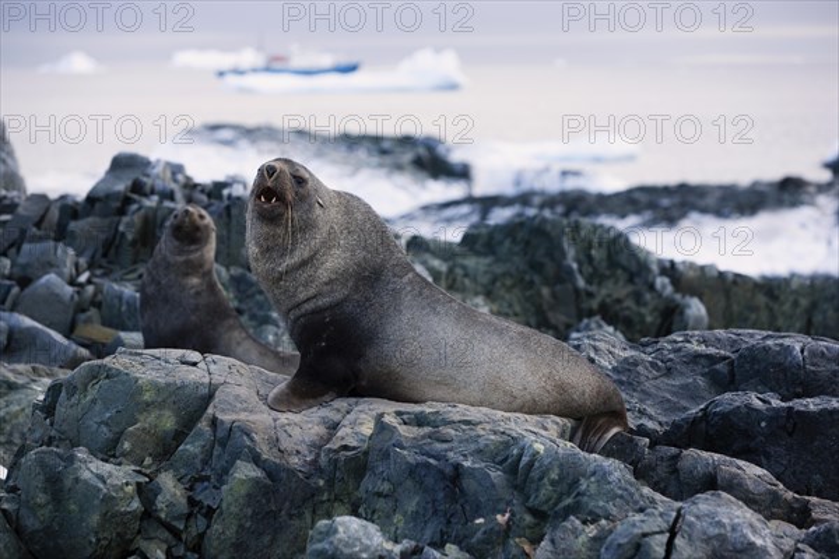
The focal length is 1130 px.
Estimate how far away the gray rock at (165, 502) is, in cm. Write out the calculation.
Opposite edges: (142, 485), (182, 532)
Actual size ≈ 34.1 cm
Size in pixels = √((182 - 142)² + (532 - 485)²) = 62 px
Depth = focal length · actual size / size in pixels = 1130 · 34.1 / 62 = 621.5 cm
